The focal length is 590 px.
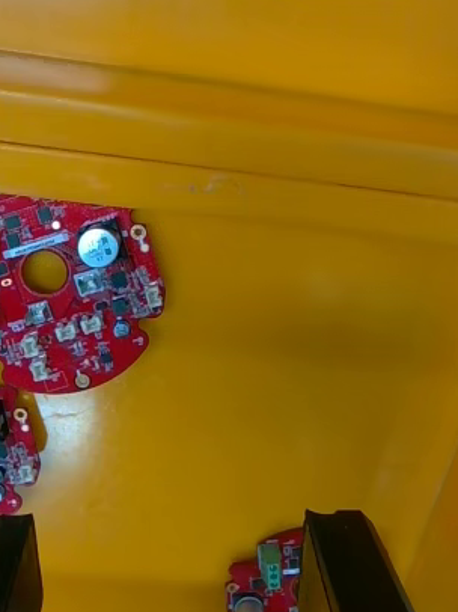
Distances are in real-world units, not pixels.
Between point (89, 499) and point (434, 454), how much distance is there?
0.176 metres

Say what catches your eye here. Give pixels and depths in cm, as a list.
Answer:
- circuit boards (50, 291): 24.7 cm

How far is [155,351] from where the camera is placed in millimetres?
270

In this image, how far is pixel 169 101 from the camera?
0.178m

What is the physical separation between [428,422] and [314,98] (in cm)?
17.1

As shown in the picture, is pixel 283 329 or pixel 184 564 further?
pixel 184 564

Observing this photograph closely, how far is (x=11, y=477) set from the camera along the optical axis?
27.5cm

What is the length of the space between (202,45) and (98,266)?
0.303 feet

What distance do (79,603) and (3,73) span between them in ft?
0.943

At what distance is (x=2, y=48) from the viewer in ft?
0.679

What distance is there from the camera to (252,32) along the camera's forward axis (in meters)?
0.216

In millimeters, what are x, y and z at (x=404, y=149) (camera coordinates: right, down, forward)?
(52, -47, 179)

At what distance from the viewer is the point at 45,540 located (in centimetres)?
31.2

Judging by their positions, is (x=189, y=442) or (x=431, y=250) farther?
(x=189, y=442)

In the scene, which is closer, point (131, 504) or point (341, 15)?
point (341, 15)

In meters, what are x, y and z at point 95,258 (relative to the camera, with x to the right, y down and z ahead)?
(-0.051, -0.018, 0.224)

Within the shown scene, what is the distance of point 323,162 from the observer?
6.97 inches

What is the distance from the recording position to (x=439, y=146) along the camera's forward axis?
180mm
